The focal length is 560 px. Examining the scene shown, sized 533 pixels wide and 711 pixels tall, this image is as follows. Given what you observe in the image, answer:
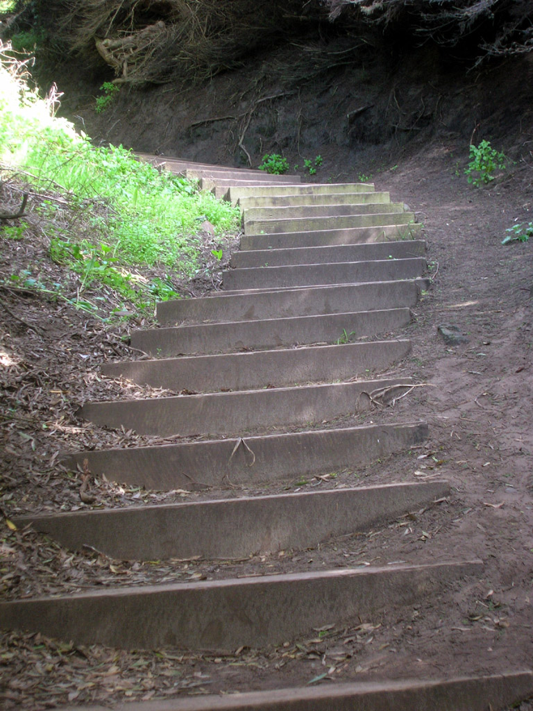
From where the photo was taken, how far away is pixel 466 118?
25.2ft

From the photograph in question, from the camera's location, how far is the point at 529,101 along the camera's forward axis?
691 centimetres

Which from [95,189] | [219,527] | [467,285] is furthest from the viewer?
[95,189]

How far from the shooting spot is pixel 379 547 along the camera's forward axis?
2283 millimetres

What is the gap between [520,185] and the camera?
609cm

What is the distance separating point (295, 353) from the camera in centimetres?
357

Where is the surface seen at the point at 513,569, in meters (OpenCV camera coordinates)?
(0.88, 0.76, 2.01)

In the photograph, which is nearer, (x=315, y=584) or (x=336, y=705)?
(x=336, y=705)

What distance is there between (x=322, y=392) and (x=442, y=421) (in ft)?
2.27

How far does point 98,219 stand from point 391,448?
3.51 m

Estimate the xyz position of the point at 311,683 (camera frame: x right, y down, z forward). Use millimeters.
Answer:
(142, 1027, 1764)

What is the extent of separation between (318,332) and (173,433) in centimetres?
135

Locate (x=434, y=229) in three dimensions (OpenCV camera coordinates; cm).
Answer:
(167, -125, 557)

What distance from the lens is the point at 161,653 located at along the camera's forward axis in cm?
201

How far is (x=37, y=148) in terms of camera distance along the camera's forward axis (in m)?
5.38

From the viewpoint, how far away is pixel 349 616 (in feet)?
6.73

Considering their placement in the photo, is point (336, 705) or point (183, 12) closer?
point (336, 705)

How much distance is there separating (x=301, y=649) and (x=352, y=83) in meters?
9.42

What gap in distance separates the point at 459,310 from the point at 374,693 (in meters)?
2.78

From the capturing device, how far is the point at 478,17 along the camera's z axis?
6.99 m

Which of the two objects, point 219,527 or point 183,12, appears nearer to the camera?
point 219,527

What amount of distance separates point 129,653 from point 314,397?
1.65 metres

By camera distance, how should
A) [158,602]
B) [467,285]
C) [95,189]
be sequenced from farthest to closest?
[95,189]
[467,285]
[158,602]
